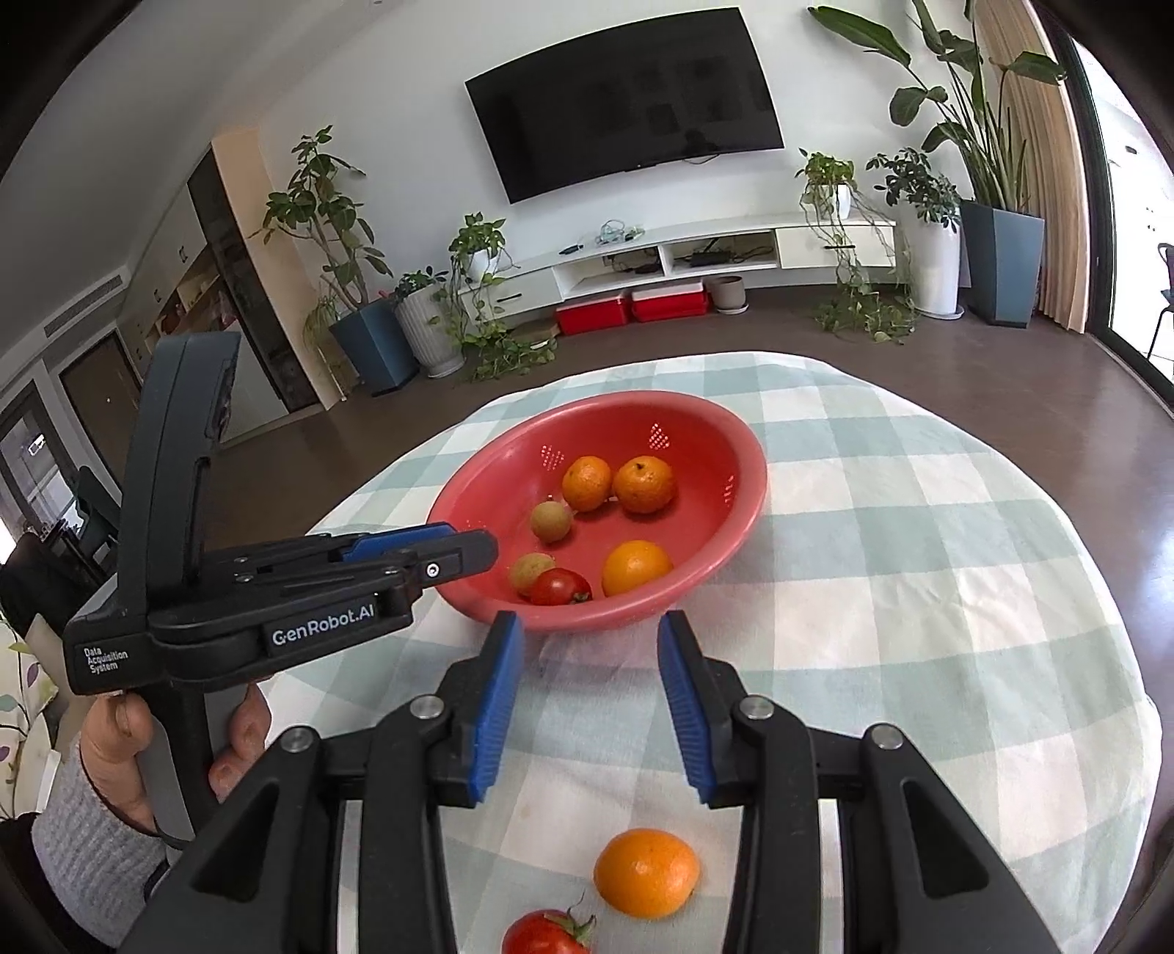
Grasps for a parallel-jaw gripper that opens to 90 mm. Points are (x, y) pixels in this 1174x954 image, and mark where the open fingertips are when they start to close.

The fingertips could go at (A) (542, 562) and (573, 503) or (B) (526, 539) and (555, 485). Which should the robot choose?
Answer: A

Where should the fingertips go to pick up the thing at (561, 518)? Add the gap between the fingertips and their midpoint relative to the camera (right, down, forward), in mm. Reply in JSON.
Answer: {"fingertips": [[532, 550], [577, 513]], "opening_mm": 41, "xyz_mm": [-22, 14, 298]}

